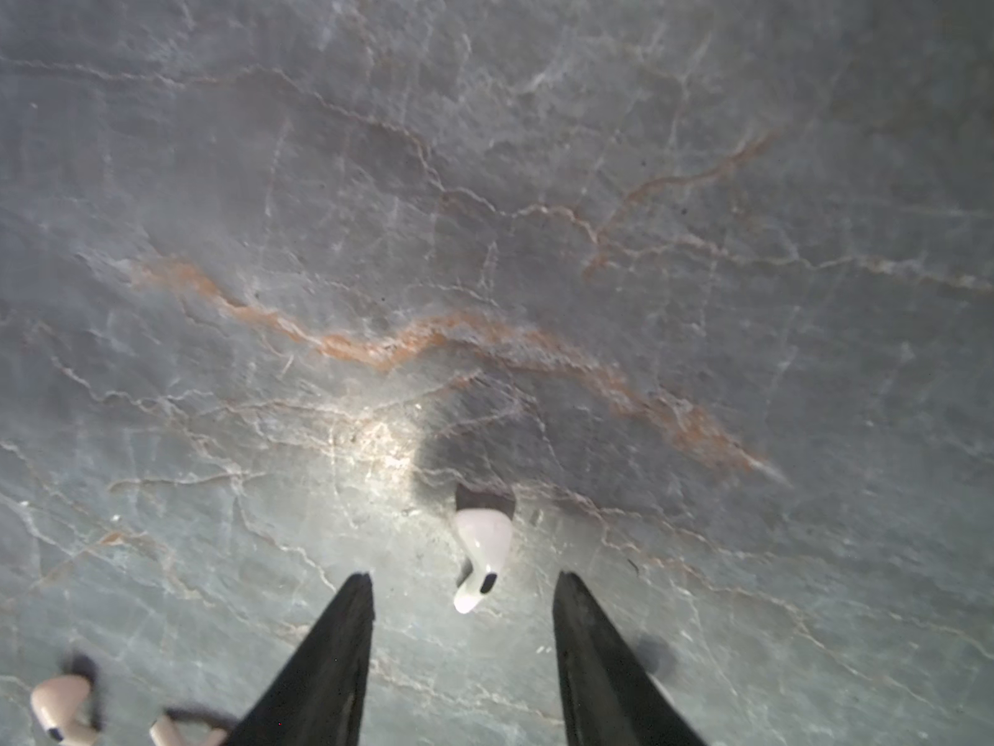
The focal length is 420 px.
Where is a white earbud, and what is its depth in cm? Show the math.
Pixel: (482, 524)
Opposite edges: (483, 508), (483, 597)
Apparent size = 597 - 508 = 89 px
Actual size ≈ 2.4 cm
Distance from the camera = focal length × actual size / apparent size = 420 × 2.4 / 89 = 11.3 cm
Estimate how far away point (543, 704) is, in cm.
12.7
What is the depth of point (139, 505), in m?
0.132
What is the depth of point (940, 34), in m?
0.079
